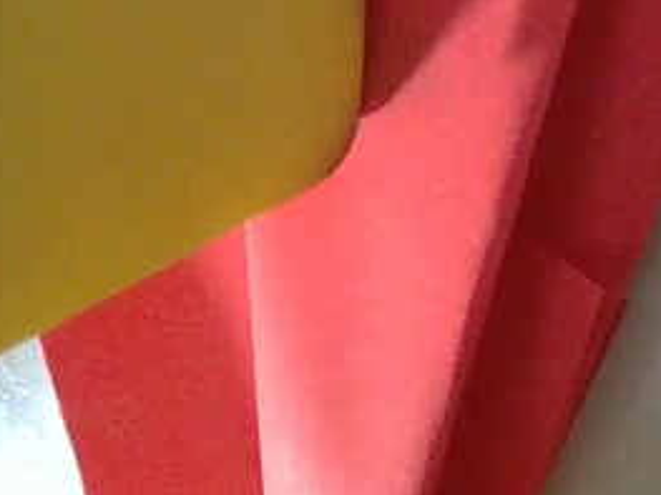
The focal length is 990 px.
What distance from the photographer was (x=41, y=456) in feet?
0.418

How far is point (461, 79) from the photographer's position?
0.243ft

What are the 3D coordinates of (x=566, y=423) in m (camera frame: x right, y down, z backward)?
(0.019, 0.014, -0.078)

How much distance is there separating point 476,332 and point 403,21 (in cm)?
2.5

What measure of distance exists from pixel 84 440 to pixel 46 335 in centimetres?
1.3

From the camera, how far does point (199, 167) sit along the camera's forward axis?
6.2 cm

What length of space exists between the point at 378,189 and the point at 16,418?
7.3cm

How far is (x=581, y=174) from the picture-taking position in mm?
73

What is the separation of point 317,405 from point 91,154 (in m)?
0.040

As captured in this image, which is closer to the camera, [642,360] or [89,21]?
[89,21]

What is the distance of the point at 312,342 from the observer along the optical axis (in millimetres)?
87

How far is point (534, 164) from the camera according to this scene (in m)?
0.074

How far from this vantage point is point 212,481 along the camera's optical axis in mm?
104

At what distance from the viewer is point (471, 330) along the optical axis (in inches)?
3.01

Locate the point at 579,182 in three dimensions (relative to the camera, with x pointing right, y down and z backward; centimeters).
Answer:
(1.8, -0.5, -7.3)

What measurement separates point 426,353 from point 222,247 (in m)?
0.028

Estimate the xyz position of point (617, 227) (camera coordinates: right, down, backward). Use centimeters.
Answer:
(2.1, -0.1, -7.3)

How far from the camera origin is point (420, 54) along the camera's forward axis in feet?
0.250

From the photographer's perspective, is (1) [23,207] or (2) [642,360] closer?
(1) [23,207]
